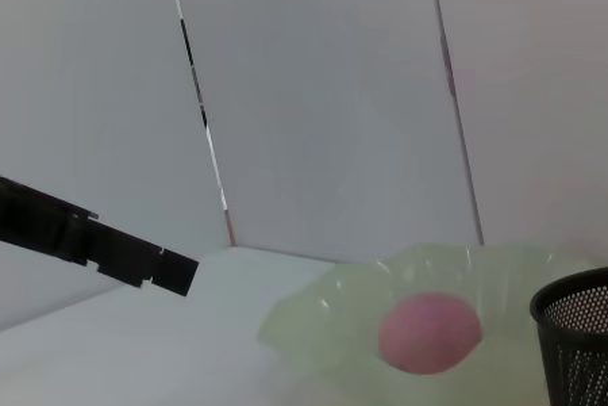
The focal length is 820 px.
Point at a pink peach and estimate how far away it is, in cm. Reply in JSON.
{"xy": [431, 332], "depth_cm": 52.0}
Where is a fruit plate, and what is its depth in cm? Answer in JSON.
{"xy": [338, 339], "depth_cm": 57.2}
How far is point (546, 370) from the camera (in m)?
0.344
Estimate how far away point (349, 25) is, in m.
0.727
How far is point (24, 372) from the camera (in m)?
0.725
